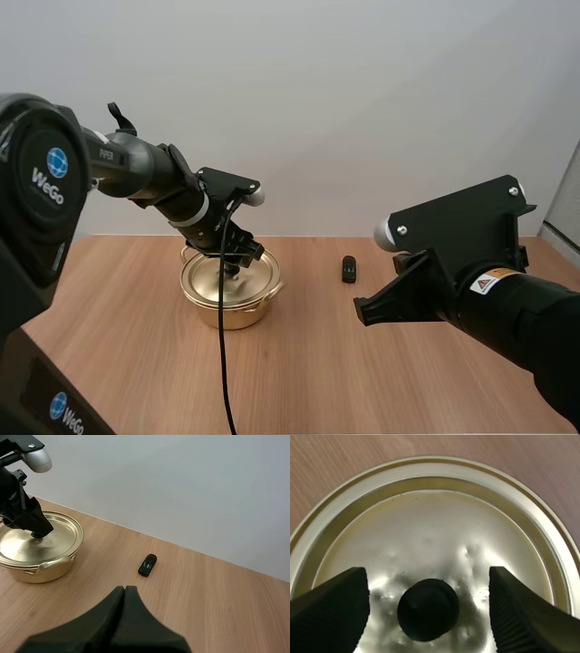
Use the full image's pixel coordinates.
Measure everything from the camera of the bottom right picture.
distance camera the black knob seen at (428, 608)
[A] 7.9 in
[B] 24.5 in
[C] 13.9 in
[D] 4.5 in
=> D
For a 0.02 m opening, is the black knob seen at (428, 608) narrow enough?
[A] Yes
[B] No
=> B
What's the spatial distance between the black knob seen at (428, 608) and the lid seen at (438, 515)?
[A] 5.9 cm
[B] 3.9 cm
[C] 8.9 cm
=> A
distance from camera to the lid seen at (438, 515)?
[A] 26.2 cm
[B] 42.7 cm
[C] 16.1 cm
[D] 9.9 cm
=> C
